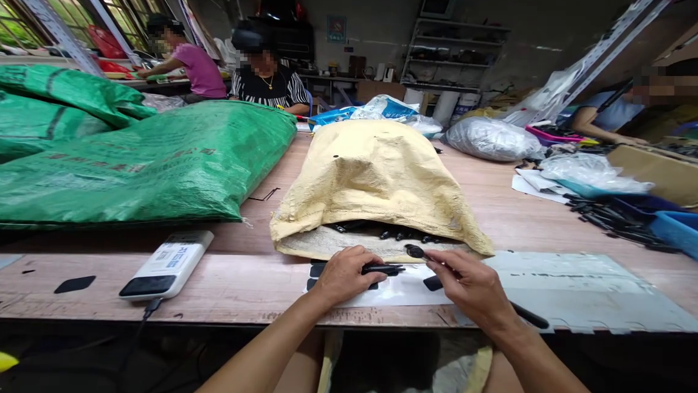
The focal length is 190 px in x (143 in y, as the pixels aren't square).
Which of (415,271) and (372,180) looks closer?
(415,271)

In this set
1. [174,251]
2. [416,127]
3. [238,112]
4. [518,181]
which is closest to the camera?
[174,251]

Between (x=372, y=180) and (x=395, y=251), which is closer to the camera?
(x=395, y=251)

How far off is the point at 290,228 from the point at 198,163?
0.861ft

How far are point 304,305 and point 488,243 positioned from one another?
0.382m

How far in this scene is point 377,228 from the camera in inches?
17.57

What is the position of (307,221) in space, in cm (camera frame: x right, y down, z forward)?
(-8.3, 6.6, 38.9)

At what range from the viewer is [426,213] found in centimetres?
44.7

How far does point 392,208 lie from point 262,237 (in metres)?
0.293

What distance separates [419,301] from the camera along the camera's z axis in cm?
31.8

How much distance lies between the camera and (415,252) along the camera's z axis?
11.43 inches

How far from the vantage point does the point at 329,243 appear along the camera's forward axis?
0.408 meters

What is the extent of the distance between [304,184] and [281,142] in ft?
1.305

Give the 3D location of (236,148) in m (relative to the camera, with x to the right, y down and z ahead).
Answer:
(-0.276, -0.157, 0.475)

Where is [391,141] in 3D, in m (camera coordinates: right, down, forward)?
(0.110, -0.188, 0.485)

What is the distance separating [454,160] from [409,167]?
1.796ft

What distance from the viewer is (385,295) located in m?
0.323

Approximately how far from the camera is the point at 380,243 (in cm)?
41.2

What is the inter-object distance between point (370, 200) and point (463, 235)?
232 millimetres

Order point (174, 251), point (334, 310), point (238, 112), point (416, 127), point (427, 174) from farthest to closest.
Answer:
1. point (416, 127)
2. point (238, 112)
3. point (427, 174)
4. point (174, 251)
5. point (334, 310)

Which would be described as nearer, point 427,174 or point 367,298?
point 367,298

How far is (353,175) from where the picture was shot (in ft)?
1.448

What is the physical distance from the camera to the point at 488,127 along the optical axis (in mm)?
808
